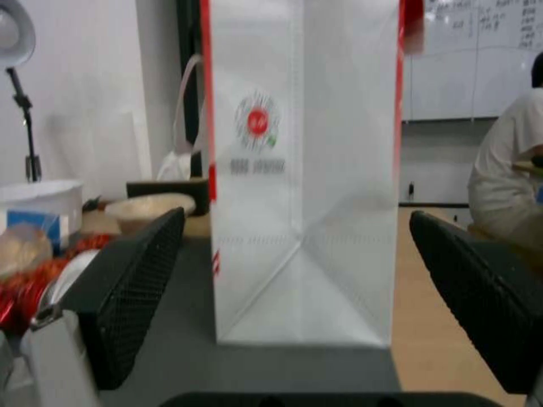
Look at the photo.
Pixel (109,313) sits 7 centimetres from the camera.
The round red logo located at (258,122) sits 27 centimetres from the camera.
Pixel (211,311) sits 36 centimetres from the camera.
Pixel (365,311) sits 29 centimetres from the camera.
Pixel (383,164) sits 26 centimetres from the camera.
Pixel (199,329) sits 33 centimetres from the camera.
